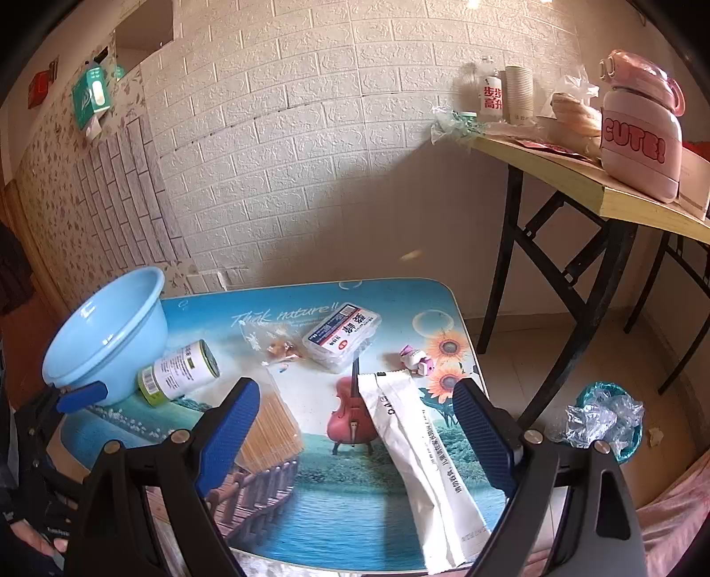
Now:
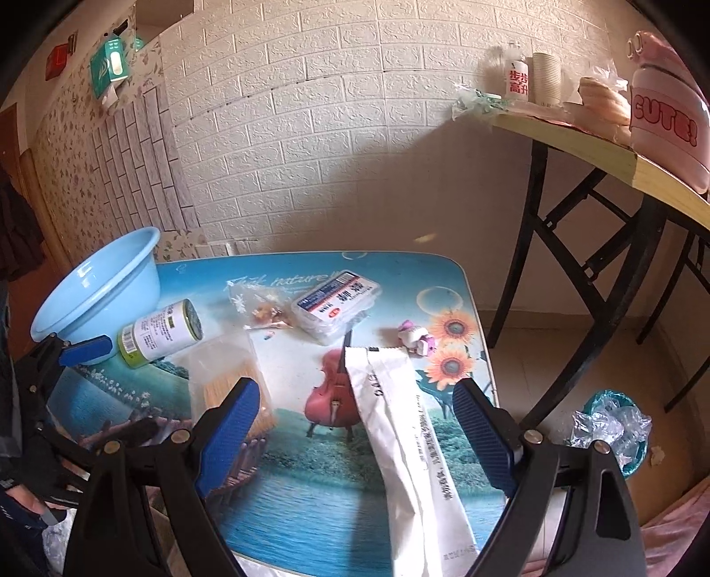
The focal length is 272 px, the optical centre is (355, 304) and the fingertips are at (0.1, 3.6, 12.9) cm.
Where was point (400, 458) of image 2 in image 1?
[415, 463]
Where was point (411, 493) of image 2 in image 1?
[428, 490]
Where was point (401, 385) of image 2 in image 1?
[408, 402]
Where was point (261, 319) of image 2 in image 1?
[275, 354]
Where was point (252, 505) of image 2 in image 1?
[293, 519]
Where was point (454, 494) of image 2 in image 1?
[463, 487]
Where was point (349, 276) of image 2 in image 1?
[350, 308]
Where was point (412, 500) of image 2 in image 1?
[430, 495]
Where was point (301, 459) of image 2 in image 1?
[331, 474]
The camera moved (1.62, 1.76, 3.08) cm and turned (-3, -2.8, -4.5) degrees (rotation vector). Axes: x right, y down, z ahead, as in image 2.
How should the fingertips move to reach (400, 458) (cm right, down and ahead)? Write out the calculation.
In image 1: (415, 463)
Lens distortion: too large to triangulate
Depth ≈ 13.6 cm
Right of the camera ≈ 2.5 cm
Down from the camera ≈ 8.8 cm
Offset = (right, down, depth) − fingertips = (2.5, 8.8, 13.6) − (0.1, 3.6, 12.9) = (2.4, 5.2, 0.7) cm
Would closing now pinch that exact spot? no
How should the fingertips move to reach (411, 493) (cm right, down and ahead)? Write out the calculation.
In image 1: (428, 490)
Lens distortion: too large to triangulate
Depth ≈ 11.8 cm
Right of the camera ≈ 3.0 cm
Down from the camera ≈ 10.1 cm
Offset = (right, down, depth) − fingertips = (3.0, 10.1, 11.8) − (0.1, 3.6, 12.9) = (2.9, 6.5, -1.1) cm
Would closing now pinch that exact spot? no
